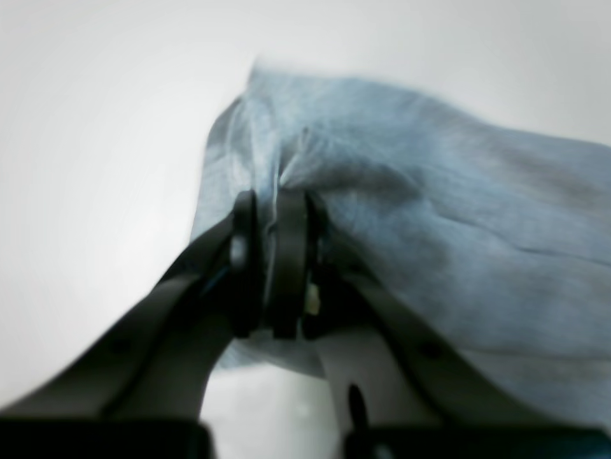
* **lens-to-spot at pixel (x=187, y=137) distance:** 18 cm
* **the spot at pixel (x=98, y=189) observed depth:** 17 cm
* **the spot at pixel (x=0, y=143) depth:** 16 cm
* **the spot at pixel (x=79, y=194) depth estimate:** 17 cm
